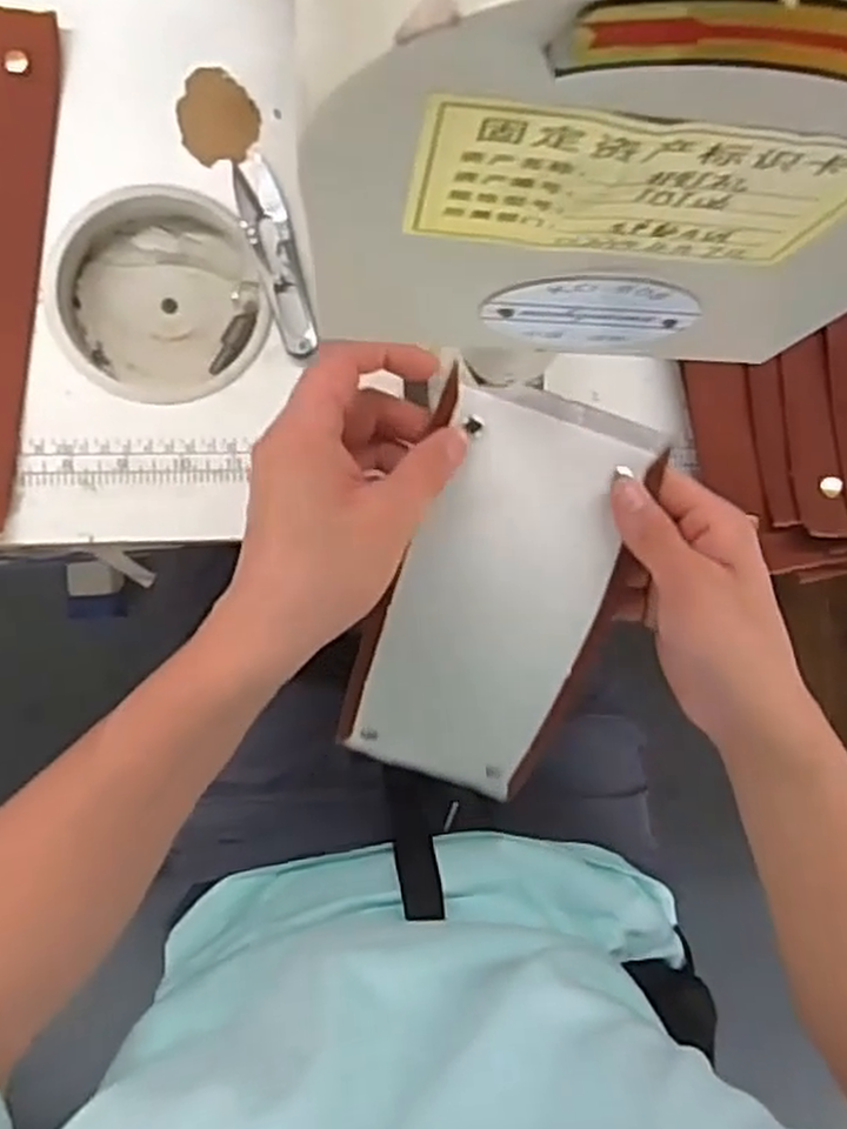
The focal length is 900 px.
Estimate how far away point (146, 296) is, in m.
0.452
